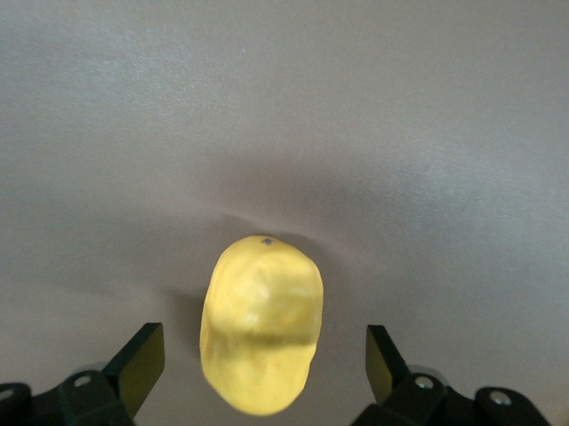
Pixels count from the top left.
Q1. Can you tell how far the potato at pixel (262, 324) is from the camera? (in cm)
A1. 14.6cm

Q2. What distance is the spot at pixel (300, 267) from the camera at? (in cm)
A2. 15.4cm

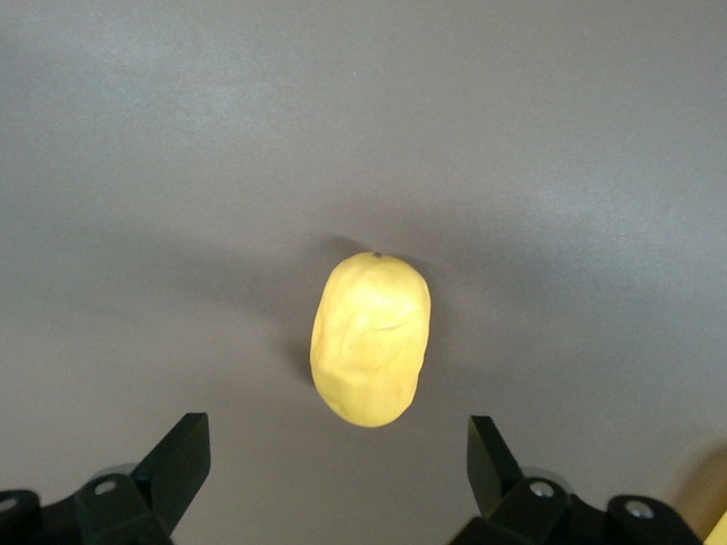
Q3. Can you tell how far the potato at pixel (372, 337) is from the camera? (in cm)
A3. 19.7cm

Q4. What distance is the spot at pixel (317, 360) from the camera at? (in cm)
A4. 21.0cm

